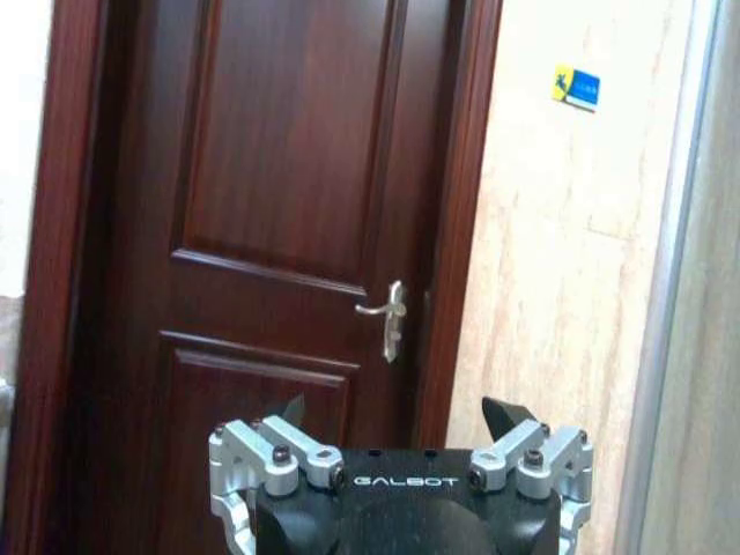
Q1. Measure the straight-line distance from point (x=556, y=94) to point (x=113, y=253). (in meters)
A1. around 1.030 m

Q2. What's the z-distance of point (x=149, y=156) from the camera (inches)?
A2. around 32.5 in

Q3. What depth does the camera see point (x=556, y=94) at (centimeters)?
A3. around 88.5 cm

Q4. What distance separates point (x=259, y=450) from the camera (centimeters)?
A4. around 14.8 cm

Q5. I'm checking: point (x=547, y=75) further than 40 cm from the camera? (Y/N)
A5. Y

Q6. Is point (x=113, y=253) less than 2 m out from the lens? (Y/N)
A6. Y

